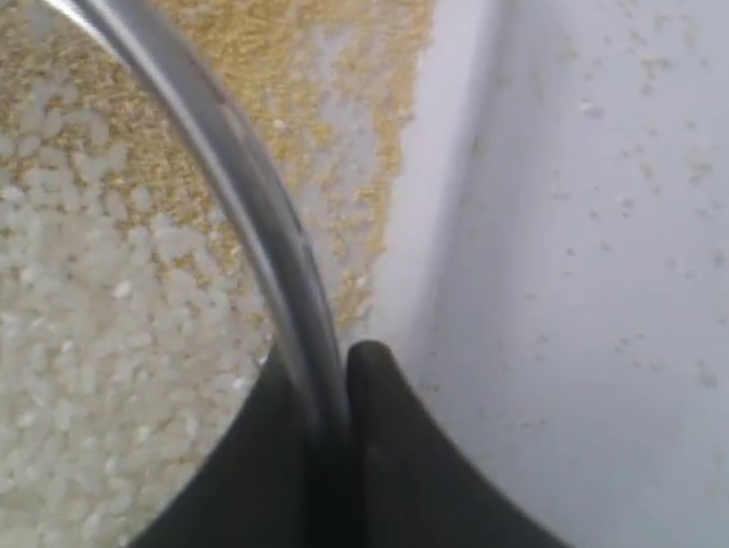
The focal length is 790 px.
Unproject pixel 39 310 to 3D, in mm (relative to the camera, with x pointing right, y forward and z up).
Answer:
(-87, 209, -10)

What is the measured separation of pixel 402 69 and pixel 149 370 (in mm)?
107

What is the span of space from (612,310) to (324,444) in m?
0.151

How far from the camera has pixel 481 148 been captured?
0.221 m

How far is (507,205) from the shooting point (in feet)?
0.733

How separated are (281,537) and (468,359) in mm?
156

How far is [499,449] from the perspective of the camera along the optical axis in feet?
0.764

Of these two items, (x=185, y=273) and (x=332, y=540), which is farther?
(x=185, y=273)

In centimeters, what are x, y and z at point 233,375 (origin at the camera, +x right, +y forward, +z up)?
(-3.6, 21.6, -2.8)

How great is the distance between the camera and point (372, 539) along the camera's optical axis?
7.9 centimetres

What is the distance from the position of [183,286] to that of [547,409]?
0.109 metres

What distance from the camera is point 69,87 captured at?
20.2 cm

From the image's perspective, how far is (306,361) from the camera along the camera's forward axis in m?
0.097

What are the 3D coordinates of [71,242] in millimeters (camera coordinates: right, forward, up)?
(-78, 207, 8)

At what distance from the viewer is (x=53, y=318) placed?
20.9 cm

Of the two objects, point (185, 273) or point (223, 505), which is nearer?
point (223, 505)

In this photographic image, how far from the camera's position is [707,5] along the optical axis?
21.8 cm

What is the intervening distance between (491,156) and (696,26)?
65 mm

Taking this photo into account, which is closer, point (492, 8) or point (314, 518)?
point (314, 518)

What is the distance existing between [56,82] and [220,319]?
2.98 inches

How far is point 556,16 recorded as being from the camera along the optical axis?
0.217 metres
